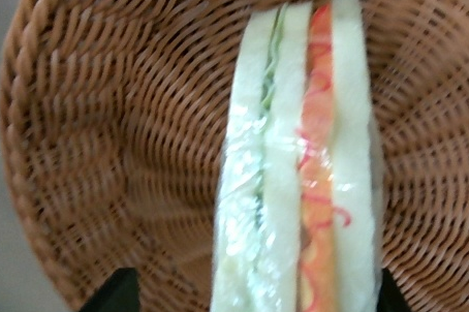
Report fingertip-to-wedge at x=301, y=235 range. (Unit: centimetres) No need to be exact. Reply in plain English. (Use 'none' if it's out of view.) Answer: Measured from the fingertips, the wedge at x=301, y=235 is 5 cm away.
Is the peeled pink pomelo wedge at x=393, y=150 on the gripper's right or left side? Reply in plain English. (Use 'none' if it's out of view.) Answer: none
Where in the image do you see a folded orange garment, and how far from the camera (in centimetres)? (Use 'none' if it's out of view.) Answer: none
